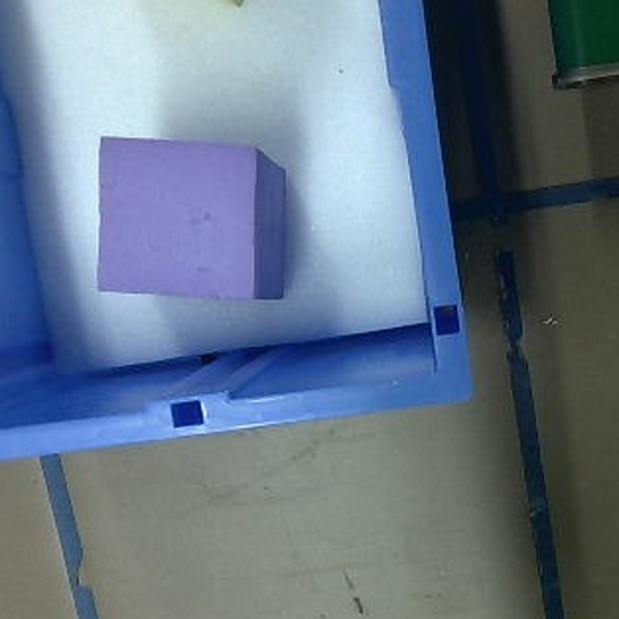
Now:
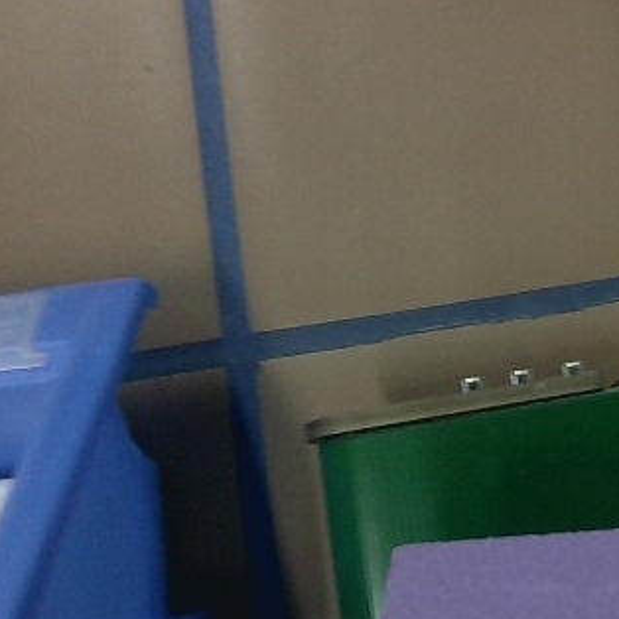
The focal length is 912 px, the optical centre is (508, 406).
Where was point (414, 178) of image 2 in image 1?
out of view
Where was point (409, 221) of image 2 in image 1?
out of view
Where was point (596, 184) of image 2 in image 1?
out of view
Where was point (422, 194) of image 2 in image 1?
out of view
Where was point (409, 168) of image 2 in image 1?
out of view
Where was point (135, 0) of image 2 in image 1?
out of view
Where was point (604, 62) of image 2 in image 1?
out of view
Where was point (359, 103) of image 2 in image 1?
out of view
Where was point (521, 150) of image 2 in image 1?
out of view
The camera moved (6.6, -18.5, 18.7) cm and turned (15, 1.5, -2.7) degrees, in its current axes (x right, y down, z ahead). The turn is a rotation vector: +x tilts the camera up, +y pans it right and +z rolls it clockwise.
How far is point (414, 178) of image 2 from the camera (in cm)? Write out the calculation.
Match in image 1: out of view, so can't triangulate
Depth ~ 29.3 cm
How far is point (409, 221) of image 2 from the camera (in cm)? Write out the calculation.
Match in image 1: out of view, so can't triangulate
Depth ~ 29.2 cm
